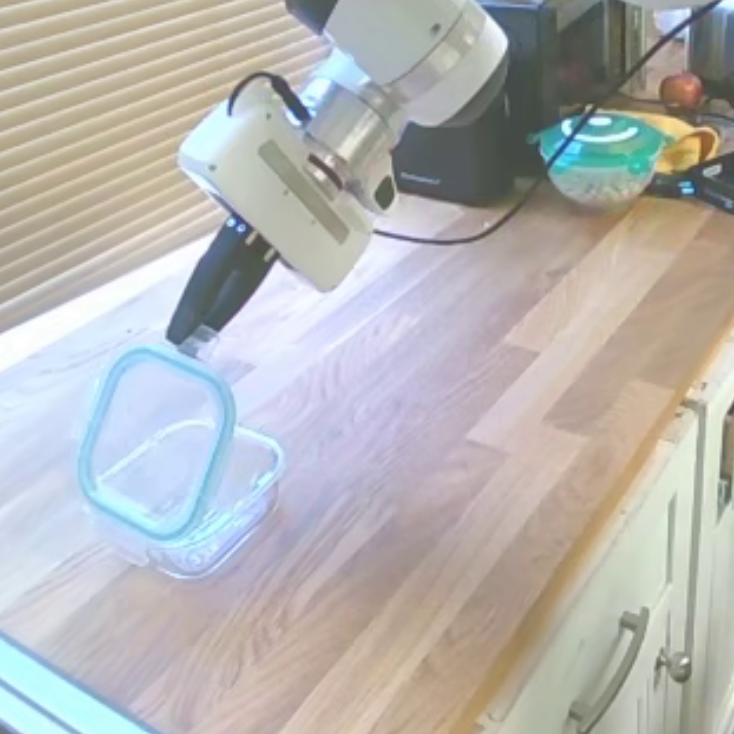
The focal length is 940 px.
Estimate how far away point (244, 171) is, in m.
0.671
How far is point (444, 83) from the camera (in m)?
0.665
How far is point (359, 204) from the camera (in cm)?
77.1
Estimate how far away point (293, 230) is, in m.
0.733
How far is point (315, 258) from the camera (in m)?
0.765
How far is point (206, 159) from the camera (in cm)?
64.4
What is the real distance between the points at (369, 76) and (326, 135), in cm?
6.5
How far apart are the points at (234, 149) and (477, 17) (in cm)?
19.7
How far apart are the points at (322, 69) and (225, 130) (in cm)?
11.2
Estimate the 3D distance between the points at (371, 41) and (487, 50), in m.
0.084
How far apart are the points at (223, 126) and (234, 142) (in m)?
0.015
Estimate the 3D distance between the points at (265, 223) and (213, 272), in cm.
5.3
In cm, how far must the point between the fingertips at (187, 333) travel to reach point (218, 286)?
4.4
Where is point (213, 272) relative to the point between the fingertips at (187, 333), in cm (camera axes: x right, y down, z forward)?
2.1, -4.6, -0.4
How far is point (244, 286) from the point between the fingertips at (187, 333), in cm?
5.4
